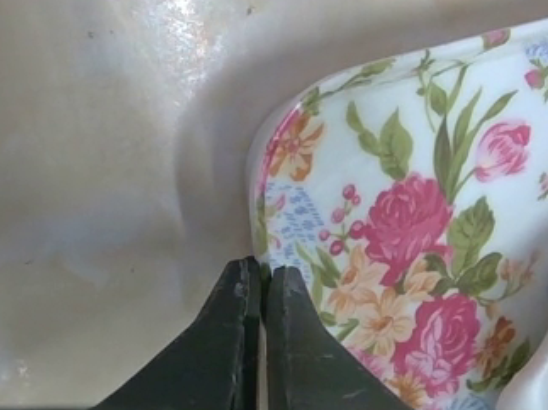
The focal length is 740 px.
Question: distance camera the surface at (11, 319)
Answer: Approximately 138 mm.

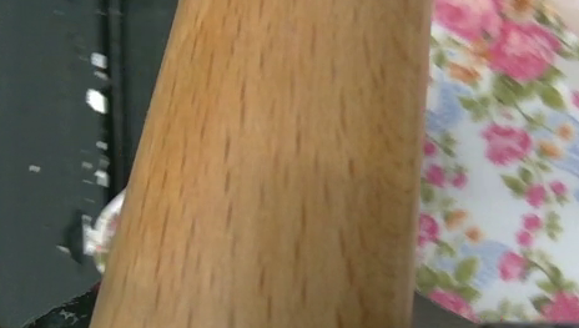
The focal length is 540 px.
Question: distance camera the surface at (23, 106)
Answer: Approximately 245 mm.

